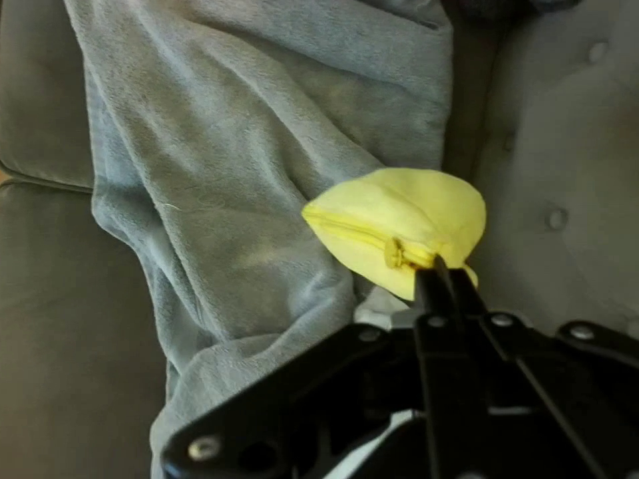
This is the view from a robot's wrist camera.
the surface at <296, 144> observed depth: 52.5 cm
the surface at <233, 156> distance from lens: 53.8 cm
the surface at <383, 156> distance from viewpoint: 52.6 cm
